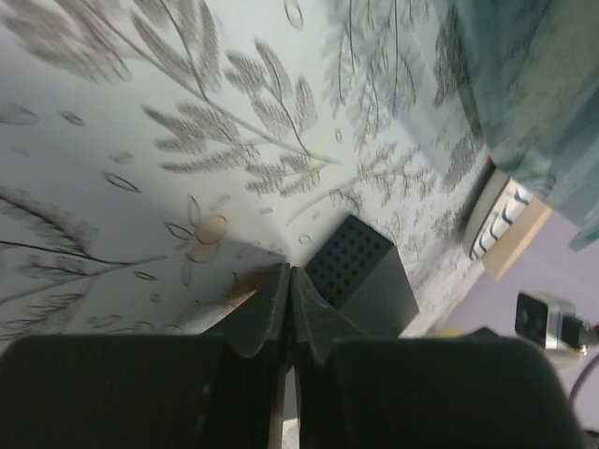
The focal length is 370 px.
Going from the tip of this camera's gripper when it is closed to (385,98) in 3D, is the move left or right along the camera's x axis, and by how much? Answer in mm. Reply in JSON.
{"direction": "right", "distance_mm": 35}

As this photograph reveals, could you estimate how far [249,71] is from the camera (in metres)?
0.09

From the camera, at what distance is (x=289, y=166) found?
118 millimetres

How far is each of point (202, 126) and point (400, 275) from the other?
13.6cm

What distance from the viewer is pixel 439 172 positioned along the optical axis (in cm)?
21.7

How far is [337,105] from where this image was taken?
11.7cm

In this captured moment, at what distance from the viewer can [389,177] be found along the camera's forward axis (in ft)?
0.57

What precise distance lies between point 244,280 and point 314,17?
8.9cm

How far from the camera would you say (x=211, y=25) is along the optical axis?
0.07 metres

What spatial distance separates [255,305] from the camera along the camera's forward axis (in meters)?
0.10

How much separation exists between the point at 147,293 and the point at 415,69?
12.2 centimetres

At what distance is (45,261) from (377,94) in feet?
0.37

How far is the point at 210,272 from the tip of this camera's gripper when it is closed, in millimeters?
38

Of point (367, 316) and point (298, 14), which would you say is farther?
point (367, 316)

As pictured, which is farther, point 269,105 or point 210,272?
point 210,272

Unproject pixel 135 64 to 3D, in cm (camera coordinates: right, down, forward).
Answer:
(-3.0, -3.1, 6.9)

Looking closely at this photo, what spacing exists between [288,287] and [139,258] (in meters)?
0.04

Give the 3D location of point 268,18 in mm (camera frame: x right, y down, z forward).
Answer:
(-5, -48, 83)

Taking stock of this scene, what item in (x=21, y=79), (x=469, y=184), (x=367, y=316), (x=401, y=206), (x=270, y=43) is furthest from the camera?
(x=469, y=184)

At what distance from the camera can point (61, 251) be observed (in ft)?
0.26

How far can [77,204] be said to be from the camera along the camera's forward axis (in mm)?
77

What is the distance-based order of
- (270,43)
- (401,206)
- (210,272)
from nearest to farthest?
(270,43) → (210,272) → (401,206)

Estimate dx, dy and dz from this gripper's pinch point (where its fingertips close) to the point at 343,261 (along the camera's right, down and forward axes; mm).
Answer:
(23, -3, 10)

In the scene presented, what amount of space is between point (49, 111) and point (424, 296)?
405 millimetres

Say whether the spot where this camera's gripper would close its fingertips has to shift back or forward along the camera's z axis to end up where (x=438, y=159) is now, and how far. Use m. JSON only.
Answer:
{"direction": "forward", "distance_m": 0.055}

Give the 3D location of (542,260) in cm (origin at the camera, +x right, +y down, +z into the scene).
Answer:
(48.0, 6.2, 69.7)

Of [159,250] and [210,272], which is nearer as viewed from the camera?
[159,250]
